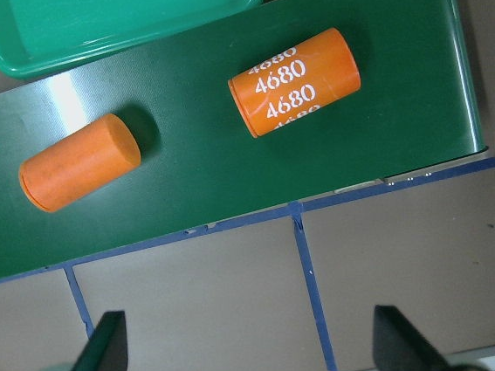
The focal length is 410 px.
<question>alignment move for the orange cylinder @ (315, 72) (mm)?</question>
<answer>48 millimeters right / 108 millimeters up.</answer>
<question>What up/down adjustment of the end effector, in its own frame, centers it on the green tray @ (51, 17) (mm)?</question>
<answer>175 millimeters up.</answer>
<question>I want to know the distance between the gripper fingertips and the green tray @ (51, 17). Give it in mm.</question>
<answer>Approx. 337 millimeters.</answer>
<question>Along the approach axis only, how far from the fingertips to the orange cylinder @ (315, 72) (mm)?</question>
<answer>Approx. 104 millimeters.</answer>
